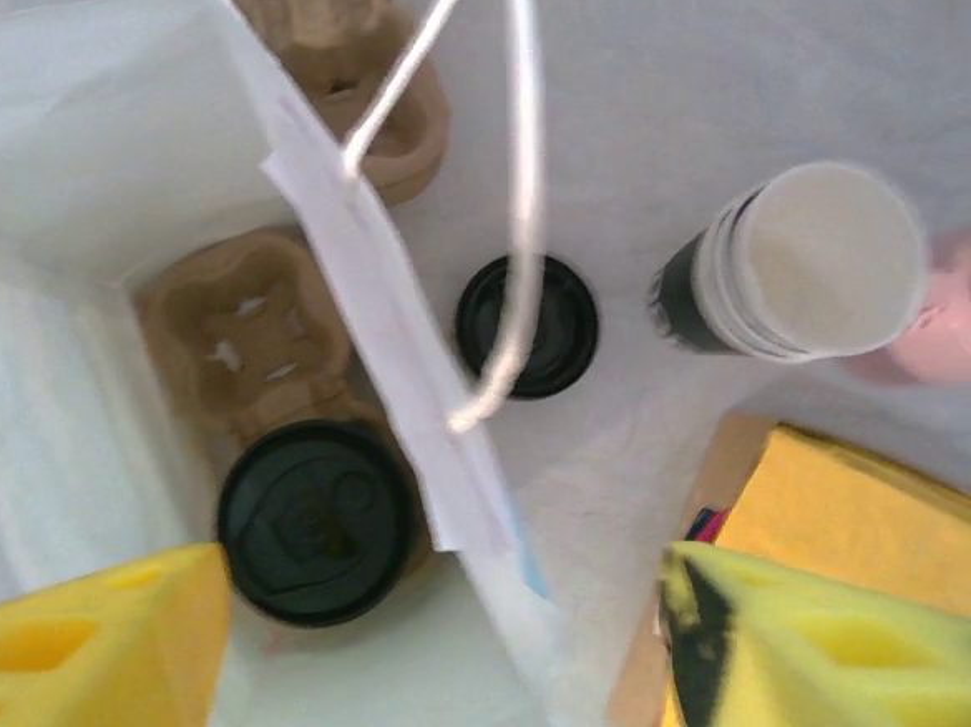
Q1. To close up the packing gap between the gripper and the loose lid, which direction should the loose lid be pushed, as seen from the camera, left or right?
A1. left

Q2. To pan the camera from the coffee cup toward the loose lid, which way should it turn, left or right?
A2. right

Q3. Rebuilding this photo as paper cutout layers, should the coffee cup be placed behind the loose lid?
A3. no

Q4. A curtain is lowered over the photo from its top edge. Which of the loose lid or the coffee cup gets covered first?
A4. the loose lid

Q5. If the camera faces along -z, as in OpenGL, which would have the smaller z coordinate, the coffee cup or the loose lid?
A5. the loose lid

Q6. To measure how far the coffee cup is from the gripper, holding the tape's zero end at the gripper, which way would the tape run as seen from the camera, right or left?
A6. left

